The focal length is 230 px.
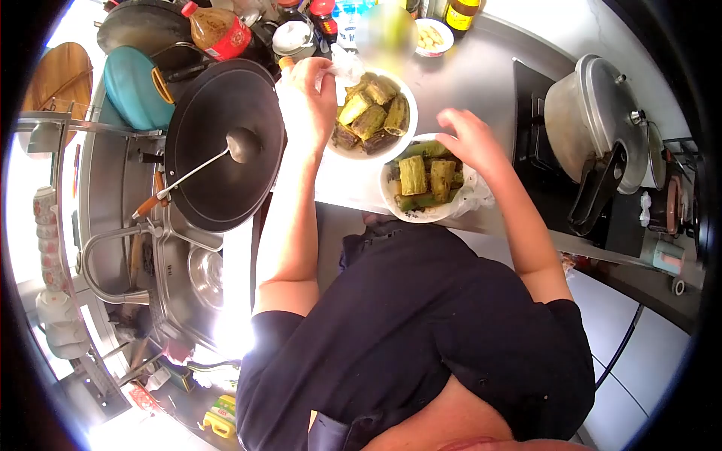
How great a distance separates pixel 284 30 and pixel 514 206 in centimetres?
59.3

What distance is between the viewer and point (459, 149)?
13.06 inches

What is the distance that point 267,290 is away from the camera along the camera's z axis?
0.930 feet

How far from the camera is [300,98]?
9.39 inches

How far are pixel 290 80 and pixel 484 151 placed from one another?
0.288 m

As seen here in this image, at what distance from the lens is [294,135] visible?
0.889ft

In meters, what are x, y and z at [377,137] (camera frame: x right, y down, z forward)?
(0.038, -0.149, 0.449)

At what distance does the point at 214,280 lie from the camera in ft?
2.699

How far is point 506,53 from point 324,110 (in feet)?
1.905

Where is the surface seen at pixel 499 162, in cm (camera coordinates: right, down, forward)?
(21.2, -7.4, 29.9)

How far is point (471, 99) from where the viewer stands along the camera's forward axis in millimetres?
487

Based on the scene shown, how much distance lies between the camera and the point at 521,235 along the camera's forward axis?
0.288 m

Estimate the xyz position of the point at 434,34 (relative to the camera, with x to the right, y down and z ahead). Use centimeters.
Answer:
(18.0, -42.5, 41.2)

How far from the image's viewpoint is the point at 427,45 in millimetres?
436

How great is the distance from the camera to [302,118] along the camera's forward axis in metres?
0.252
